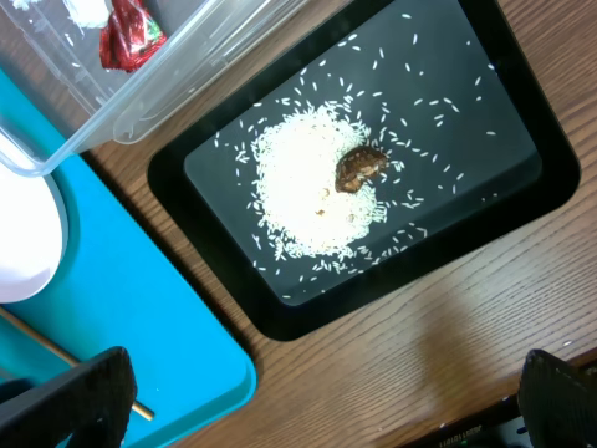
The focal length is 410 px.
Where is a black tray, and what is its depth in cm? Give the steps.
Pixel: (498, 138)
Opposite edges: (190, 240), (528, 67)
Span in pixels = √((528 - 190)² + (240 - 67)²) = 380 px
Actual span ≈ 28.2 cm
Distance from the camera = focal length × actual span / span in pixels = 410 × 28.2 / 380 = 30.4 cm
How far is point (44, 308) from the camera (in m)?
0.420
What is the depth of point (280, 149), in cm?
32.4
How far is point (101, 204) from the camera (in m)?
0.368
